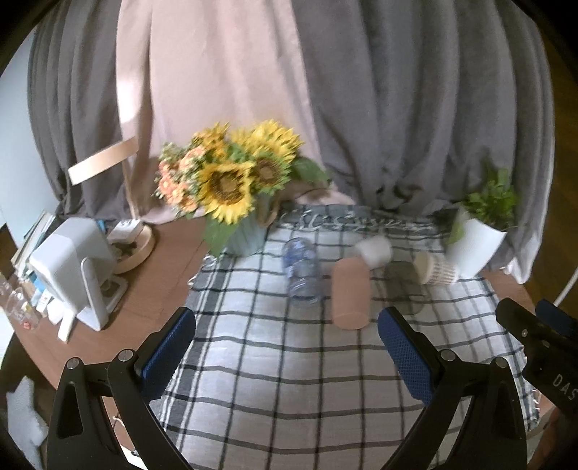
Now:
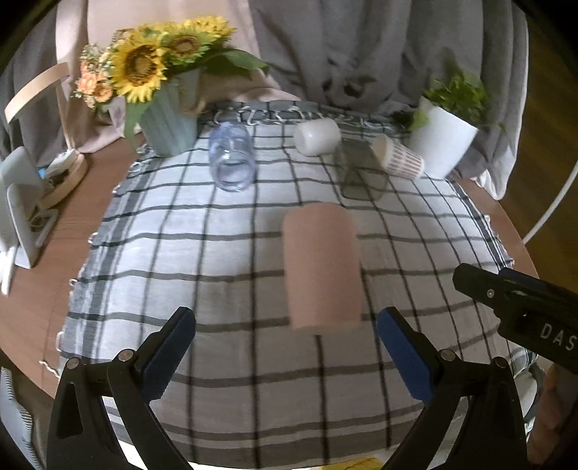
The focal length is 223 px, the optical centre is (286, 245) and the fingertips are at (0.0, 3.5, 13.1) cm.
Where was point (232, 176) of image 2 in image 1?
[303, 294]
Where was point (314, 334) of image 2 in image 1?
[361, 420]
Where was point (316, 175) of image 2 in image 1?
[370, 291]
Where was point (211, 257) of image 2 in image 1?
[289, 364]
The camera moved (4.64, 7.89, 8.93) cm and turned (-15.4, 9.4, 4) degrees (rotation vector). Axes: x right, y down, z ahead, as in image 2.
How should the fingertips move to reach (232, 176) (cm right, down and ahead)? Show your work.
In image 1: (303, 294)
Lens distortion: too large to triangulate
Depth by eye ~ 30.0 cm
Right of the camera ~ -7.7 cm
Down from the camera ~ -9.8 cm
From the fingertips = (right, down, depth) - fingertips = (-7.7, -9.8, 30.0) - (0.0, 3.5, 13.1) = (-7.7, -13.3, 16.9) cm
Between the fingers? no
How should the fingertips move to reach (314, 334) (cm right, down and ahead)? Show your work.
In image 1: (361, 420)
Lens distortion: too large to triangulate
Depth by eye ~ 19.8 cm
Right of the camera ~ 2.7 cm
Down from the camera ~ 8.3 cm
From the fingertips = (right, down, depth) - fingertips = (2.7, 8.3, 19.8) - (0.0, 3.5, 13.1) = (2.7, 4.8, 6.7) cm
Between the fingers? no
